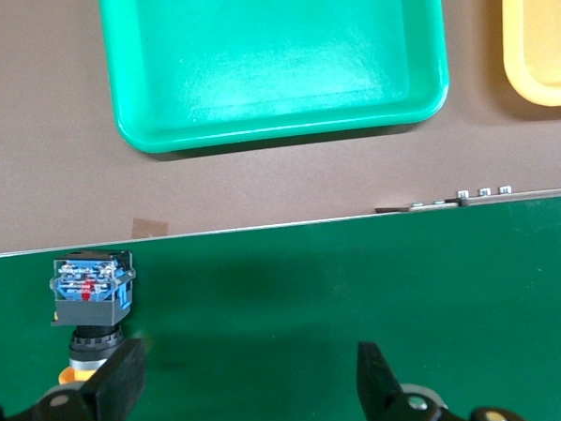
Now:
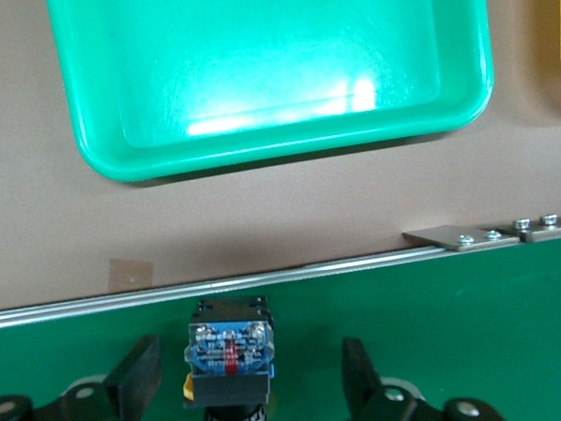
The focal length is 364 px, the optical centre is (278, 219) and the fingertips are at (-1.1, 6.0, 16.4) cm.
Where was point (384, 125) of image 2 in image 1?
[360, 116]
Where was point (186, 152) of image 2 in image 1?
[200, 132]
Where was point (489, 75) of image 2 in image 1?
[445, 80]
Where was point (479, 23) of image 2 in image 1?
[437, 40]
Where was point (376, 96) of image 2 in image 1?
[356, 94]
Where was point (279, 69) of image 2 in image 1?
[278, 71]
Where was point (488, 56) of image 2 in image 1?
[445, 65]
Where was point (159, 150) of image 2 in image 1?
[179, 130]
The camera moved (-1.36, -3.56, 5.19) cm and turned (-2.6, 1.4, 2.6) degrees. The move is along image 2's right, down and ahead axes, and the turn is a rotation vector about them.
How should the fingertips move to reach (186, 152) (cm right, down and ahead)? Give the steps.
In image 1: (200, 132)
Lens distortion: small
Without the rotation = (200, 132) rotated by (2.6, -1.4, -2.6) degrees = (185, 118)
Disparity in y = 118 - 152 = -34 px
Pixels from centre = 118 - 219 = -101 px
Depth = (focal length * move down - pixels from centre * move ahead) / disparity = (364 * (-3.56) - (-101) * 5.19) / (-34) = (-1295.84 - (-524.19)) / (-34) = -771.65 / (-34) = 22.7 cm
Right of the camera = (x - centre x) * depth / focal length = (186 - 278) * 22.7 / 364 = -5.7 cm
Down from the camera = (y - centre y) * depth / focal length = (152 - 219) * 22.7 / 364 = -4.2 cm
Offset = (right, down, depth) - fingertips = (-5.7, -4.2, 22.7) - (-1.1, 6.0, 16.4) = (-4.6, -10.2, 6.3) cm
Would the fingertips close on that exact spot? no
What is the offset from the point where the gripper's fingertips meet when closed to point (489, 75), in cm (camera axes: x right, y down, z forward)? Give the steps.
In image 1: (445, 80)
Lens distortion: small
Without the rotation = (445, 80) rotated by (2.6, -1.4, -2.6) degrees = (431, 55)
Disparity in x = 431 - 489 = -58 px
Pixels from centre = 431 - 278 = 153 px
Depth = (focal length * move right - pixels from centre * move ahead) / disparity = (364 * (-1.36) - 153 * 5.19) / (-58) = (-495.04 - 794.07) / (-58) = -1289.11 / (-58) = 22.2 cm
Right of the camera: about 13.0 cm
Down from the camera: about -8.9 cm
Offset = (right, down, depth) - fingertips = (13.0, -8.9, 22.2) - (-1.1, 6.0, 16.4) = (14.1, -14.9, 5.8) cm
Would the fingertips close on that exact spot? no
